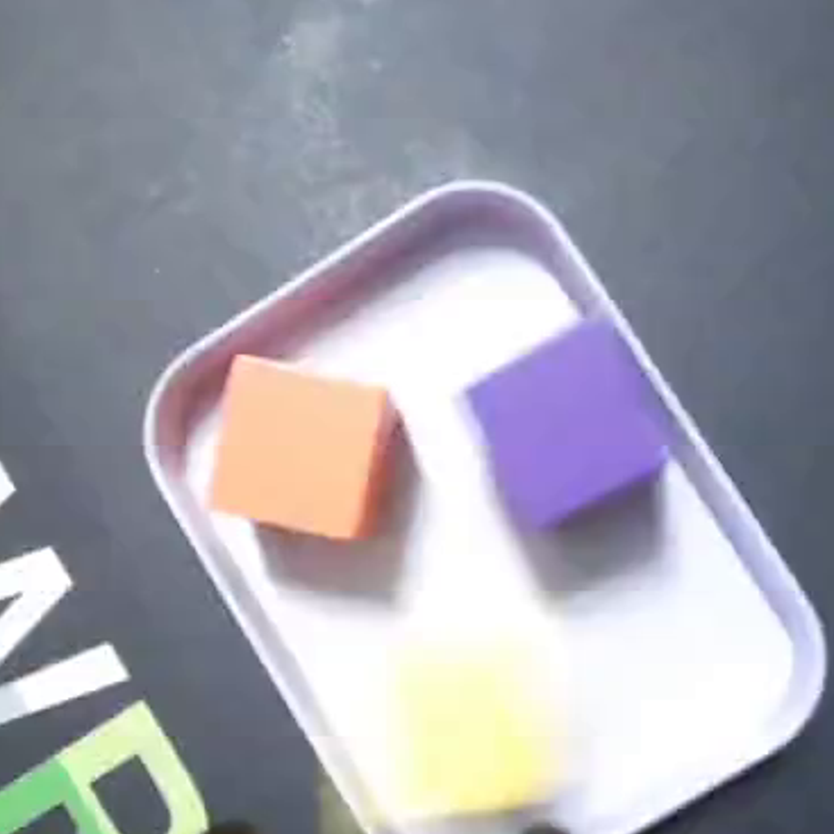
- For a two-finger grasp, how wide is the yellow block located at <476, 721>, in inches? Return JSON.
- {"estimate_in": 1.1}
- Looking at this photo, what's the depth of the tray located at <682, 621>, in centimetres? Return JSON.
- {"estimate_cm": 13.6}
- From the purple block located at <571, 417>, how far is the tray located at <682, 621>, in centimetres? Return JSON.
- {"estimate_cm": 4.6}
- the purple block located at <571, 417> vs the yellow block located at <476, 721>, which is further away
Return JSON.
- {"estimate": "yellow block"}
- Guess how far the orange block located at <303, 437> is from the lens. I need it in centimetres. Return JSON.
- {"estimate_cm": 11.8}
